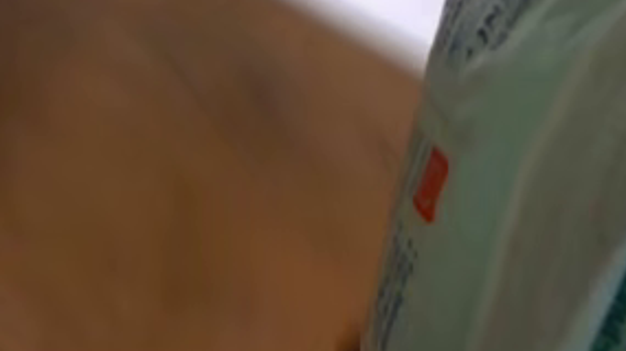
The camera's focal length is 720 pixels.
what depth is the surface at <124, 255> at
No need to be exact. Tell me briefly. -> Around 49 cm.
Say which is nearer to the lens: the surface at <304, 132> or the surface at <436, 187>. Tell me briefly. -> The surface at <436, 187>.
Is the surface at <40, 143> further back in the scene than the surface at <460, 185>? -> yep
